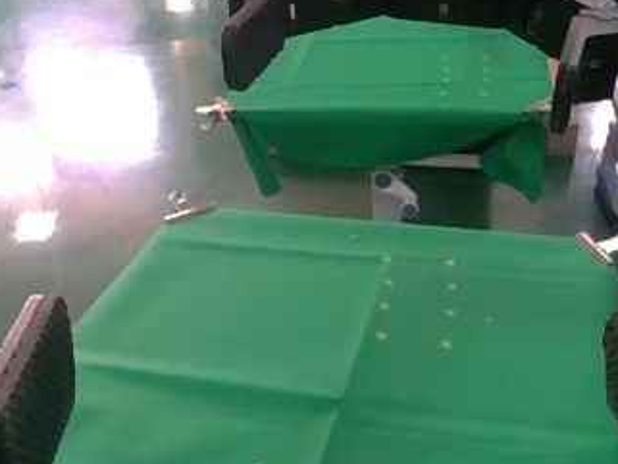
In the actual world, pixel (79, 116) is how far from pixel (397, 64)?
Best guess: 1224 mm.
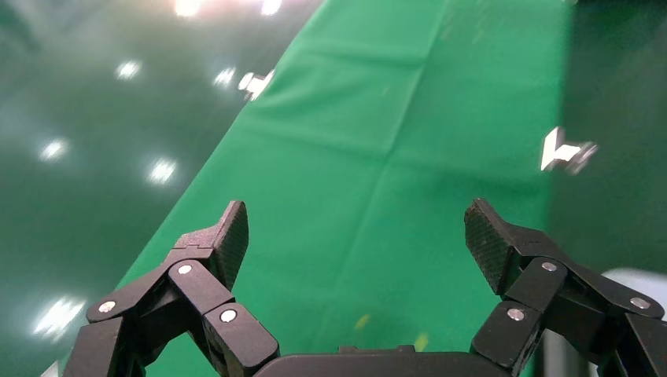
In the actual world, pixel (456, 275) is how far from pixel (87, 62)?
Best guess: 937 mm.
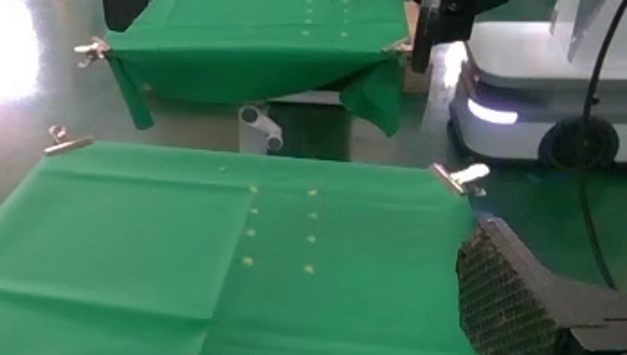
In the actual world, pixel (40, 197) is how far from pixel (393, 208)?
Best guess: 456 mm.
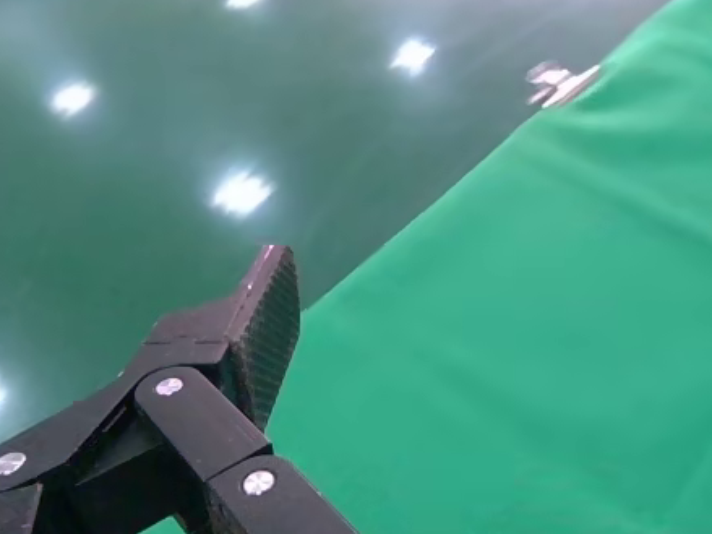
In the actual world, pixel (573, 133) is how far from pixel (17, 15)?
Best guess: 683 mm.
